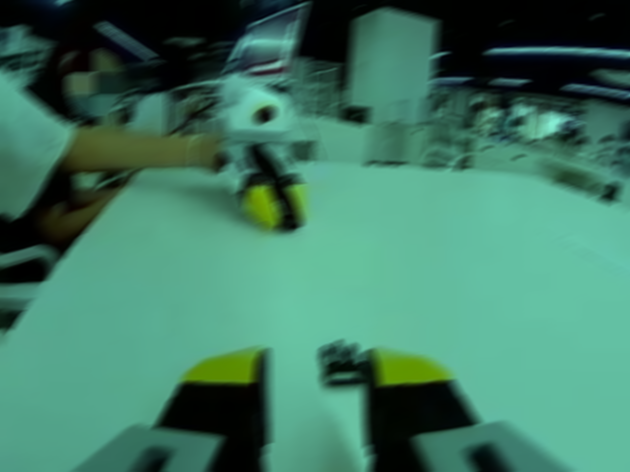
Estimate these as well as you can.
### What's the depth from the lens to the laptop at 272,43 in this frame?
~89.7 centimeters

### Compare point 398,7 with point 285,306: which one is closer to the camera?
point 285,306

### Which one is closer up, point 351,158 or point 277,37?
point 277,37

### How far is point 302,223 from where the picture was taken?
~37.3 centimeters

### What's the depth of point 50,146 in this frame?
~34.6 centimeters

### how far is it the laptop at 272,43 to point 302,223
~78.3 centimeters

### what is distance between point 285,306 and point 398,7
~540.1 centimeters

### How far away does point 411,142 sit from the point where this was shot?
~361.1 centimeters

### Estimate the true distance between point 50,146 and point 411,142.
~370.4 centimeters

